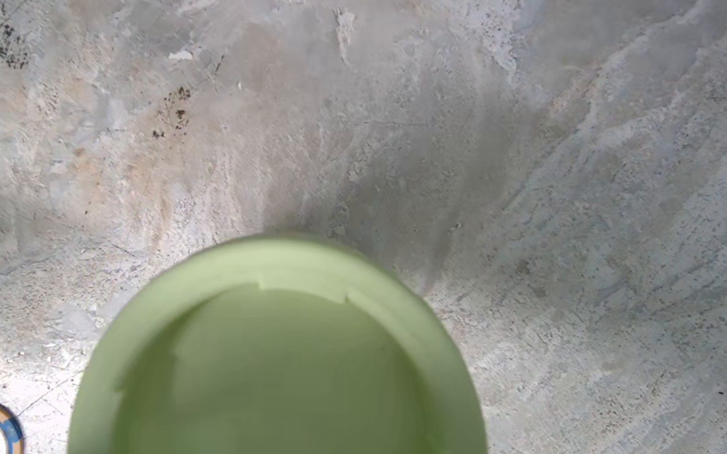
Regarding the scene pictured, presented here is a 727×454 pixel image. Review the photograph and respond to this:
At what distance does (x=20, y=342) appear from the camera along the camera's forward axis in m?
0.190

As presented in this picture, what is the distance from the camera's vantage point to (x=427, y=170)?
0.752 ft

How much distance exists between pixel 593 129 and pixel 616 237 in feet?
0.164

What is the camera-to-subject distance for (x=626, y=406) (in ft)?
0.802

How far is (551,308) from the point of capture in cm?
23.9

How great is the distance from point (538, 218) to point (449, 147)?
0.053m

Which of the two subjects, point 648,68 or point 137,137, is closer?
point 137,137

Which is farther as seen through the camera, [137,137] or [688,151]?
[688,151]

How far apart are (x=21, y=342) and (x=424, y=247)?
7.90 inches

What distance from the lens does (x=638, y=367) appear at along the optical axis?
0.807 ft

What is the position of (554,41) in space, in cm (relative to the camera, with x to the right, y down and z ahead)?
(8.9, -8.4, 24.2)

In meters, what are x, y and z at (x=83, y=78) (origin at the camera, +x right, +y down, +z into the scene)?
(-0.136, -0.068, 0.198)

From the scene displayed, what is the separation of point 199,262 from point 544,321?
0.192 m

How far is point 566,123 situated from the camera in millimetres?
242

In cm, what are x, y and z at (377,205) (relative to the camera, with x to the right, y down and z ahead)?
(0.5, -1.0, 22.4)

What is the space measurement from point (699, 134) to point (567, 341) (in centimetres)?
11.3

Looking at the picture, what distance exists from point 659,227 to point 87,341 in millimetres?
280

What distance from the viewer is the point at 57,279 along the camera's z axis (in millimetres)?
194

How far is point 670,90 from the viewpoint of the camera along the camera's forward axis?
0.253 metres

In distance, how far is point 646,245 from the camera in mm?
248
